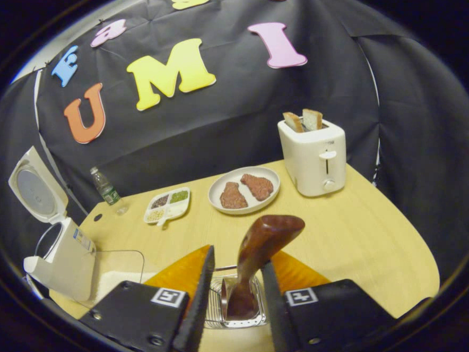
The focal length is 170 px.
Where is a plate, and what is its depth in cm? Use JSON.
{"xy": [256, 170], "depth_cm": 50.8}
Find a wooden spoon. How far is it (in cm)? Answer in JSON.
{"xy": [275, 230], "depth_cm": 8.3}
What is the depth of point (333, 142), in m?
0.286
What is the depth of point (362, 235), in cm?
22.9
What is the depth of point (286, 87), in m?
0.542
